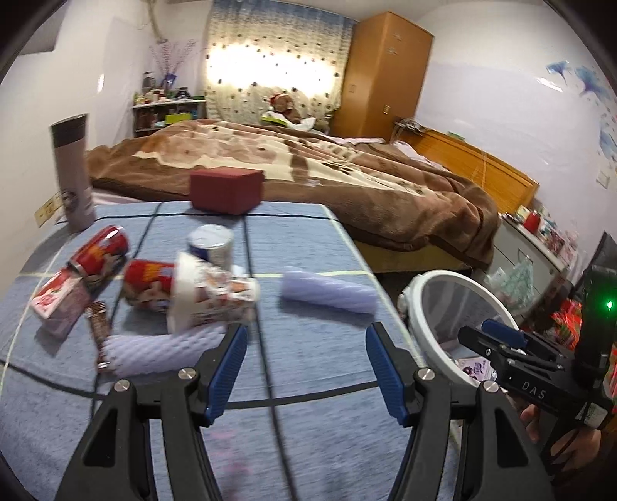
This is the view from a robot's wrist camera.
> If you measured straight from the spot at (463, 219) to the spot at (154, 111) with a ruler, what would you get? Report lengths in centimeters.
262.7 centimetres
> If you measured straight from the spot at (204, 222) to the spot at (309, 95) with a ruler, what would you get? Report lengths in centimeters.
254.3 centimetres
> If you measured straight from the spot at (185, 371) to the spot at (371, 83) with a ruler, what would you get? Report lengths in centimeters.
229.9 centimetres
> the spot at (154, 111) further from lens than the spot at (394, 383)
yes
